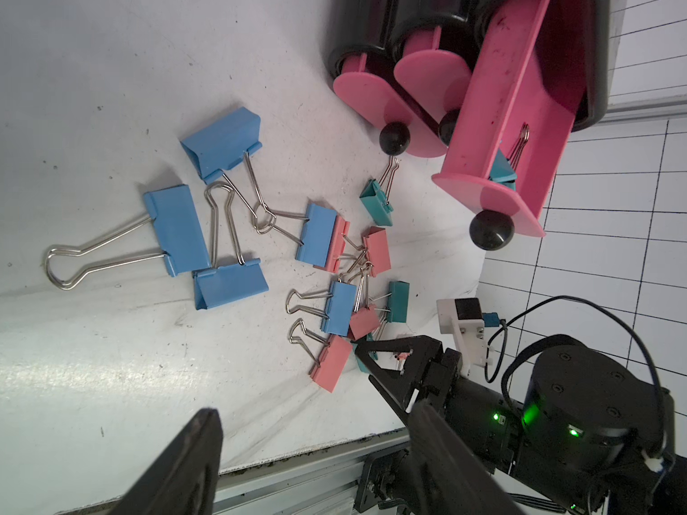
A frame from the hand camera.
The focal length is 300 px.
> how much do we shift the wrist sideways to center the fingers on the clip at pixel (170,205)
(Unit: m) Roughly is fine.
To be in line with the clip at pixel (170,205), the fingertips should slide 0.08 m left.
> Depth of the clip at pixel (170,205) from the viewer in m? Roughly is fine.
The clip at pixel (170,205) lies at roughly 0.18 m from the camera.
> In the hand cam, gripper up or down to aim squarely at the clip at pixel (170,205)?
Judging by the wrist camera, the tool tip reaches alignment with the clip at pixel (170,205) by moving up.
